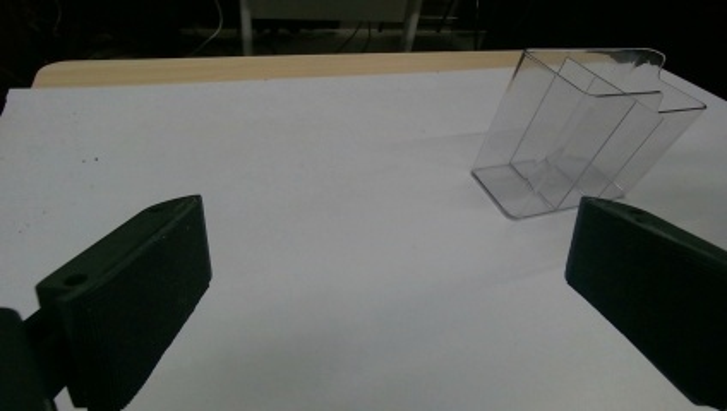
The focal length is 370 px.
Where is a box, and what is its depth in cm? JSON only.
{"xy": [583, 136], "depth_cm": 22.8}
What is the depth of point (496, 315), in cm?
21.7
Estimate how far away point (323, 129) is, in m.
0.325
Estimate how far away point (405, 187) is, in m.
0.285
